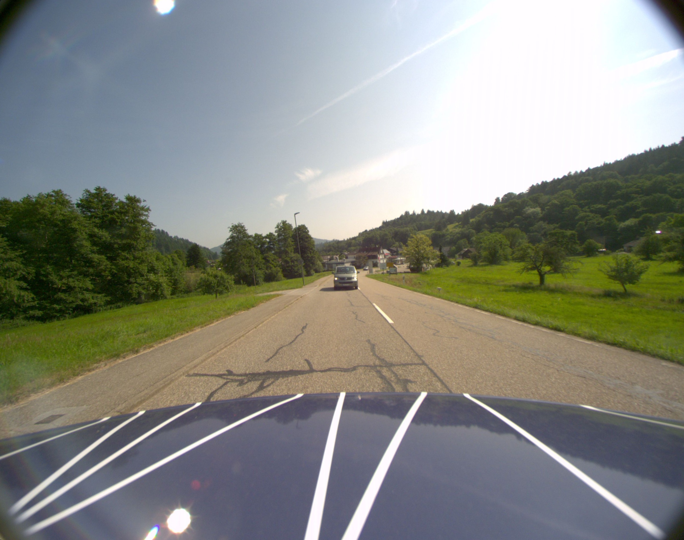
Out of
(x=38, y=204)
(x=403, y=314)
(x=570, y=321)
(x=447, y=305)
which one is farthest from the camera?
(x=38, y=204)

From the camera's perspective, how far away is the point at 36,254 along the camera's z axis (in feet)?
107

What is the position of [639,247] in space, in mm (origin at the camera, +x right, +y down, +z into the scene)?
(84291, -6982, 68273)

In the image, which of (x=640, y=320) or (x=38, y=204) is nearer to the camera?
(x=640, y=320)

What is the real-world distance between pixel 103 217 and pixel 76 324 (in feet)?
74.4

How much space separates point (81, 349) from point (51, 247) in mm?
45162

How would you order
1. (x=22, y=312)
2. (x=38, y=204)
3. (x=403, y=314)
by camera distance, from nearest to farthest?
(x=403, y=314) < (x=22, y=312) < (x=38, y=204)

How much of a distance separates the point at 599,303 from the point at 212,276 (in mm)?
45045

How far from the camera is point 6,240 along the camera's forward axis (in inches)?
1149

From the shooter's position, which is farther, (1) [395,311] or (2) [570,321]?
(2) [570,321]

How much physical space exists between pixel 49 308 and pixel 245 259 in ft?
117

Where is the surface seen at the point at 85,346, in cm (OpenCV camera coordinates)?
(-555, 158, 516)

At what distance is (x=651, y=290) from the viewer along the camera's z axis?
28.8 metres

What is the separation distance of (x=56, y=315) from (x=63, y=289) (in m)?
4.85

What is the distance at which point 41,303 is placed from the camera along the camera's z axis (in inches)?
1247

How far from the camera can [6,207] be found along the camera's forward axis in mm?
32700

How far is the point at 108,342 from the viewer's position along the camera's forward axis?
5529mm

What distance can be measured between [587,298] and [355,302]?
29.8 metres

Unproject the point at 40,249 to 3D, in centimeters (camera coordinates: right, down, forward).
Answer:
(-4154, -319, 3292)

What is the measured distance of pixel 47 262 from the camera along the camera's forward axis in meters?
33.0

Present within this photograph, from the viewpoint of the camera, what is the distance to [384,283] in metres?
28.5

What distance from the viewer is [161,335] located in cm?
586

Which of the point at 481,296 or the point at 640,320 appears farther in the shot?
the point at 481,296
